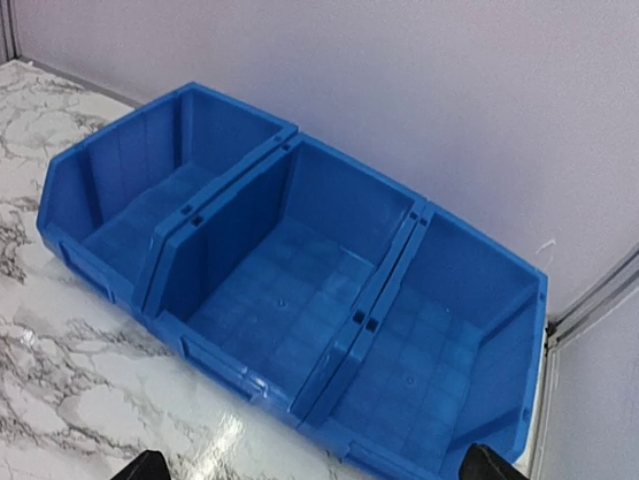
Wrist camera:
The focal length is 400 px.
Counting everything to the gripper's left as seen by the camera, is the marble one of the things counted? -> yes
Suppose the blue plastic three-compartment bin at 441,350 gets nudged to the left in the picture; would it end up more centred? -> yes
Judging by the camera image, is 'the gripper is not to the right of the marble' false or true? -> false
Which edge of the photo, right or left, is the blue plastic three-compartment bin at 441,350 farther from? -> left
